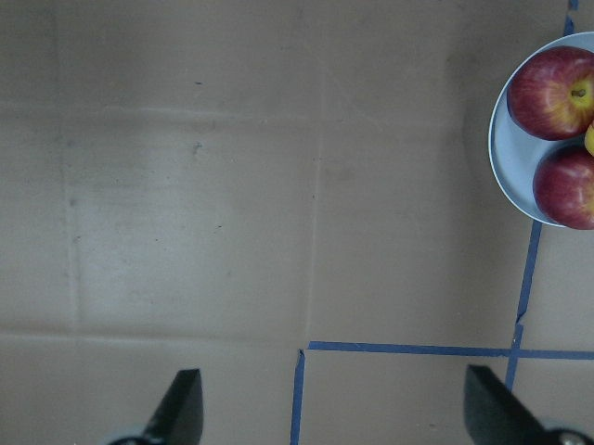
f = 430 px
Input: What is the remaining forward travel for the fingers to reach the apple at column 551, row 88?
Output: 21.0 cm or so.
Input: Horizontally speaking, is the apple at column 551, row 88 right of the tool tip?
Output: Yes
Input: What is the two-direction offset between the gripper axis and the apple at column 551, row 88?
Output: The gripper should go 19.4 cm to the right and 14.8 cm up.
